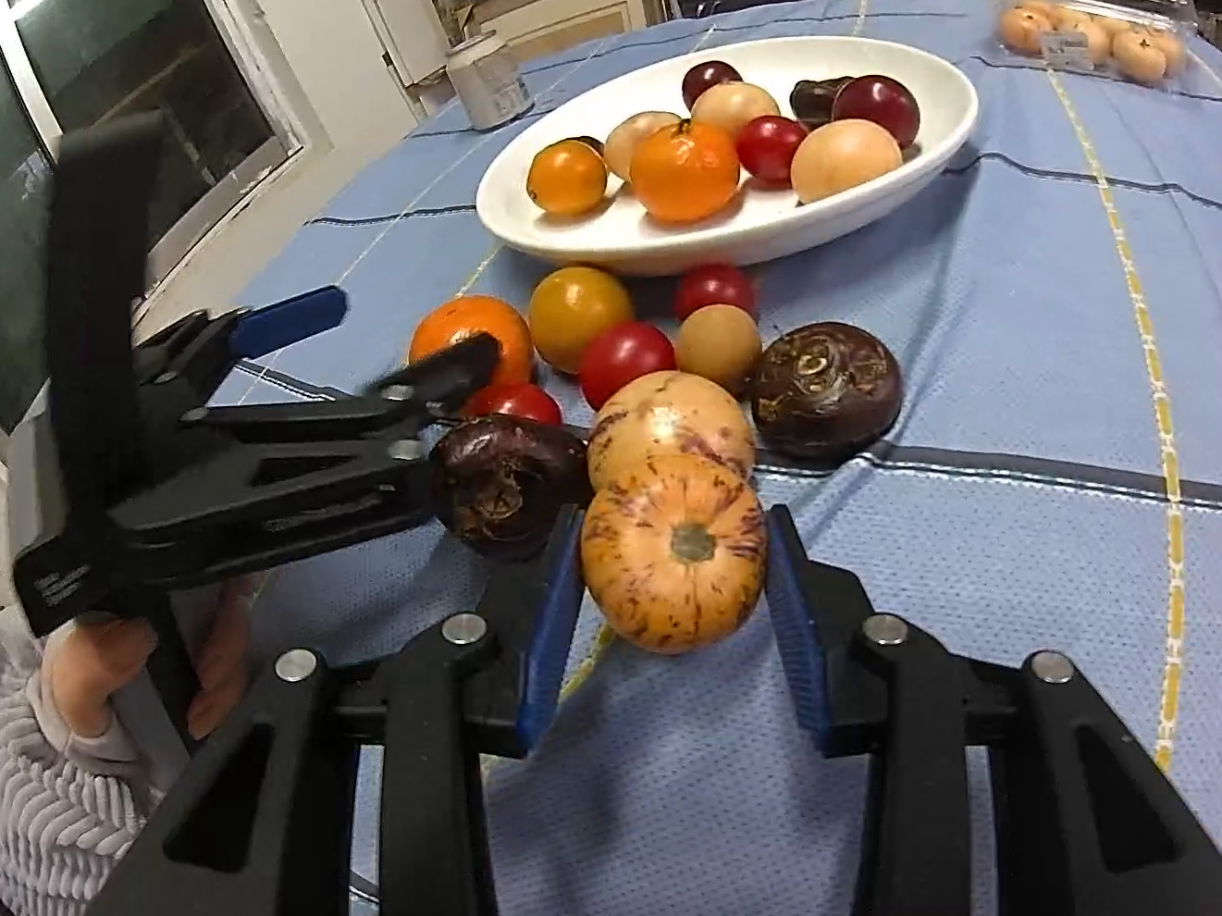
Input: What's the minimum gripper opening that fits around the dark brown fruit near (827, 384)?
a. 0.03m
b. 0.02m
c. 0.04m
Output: c.
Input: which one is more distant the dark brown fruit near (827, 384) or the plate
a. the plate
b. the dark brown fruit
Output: a.
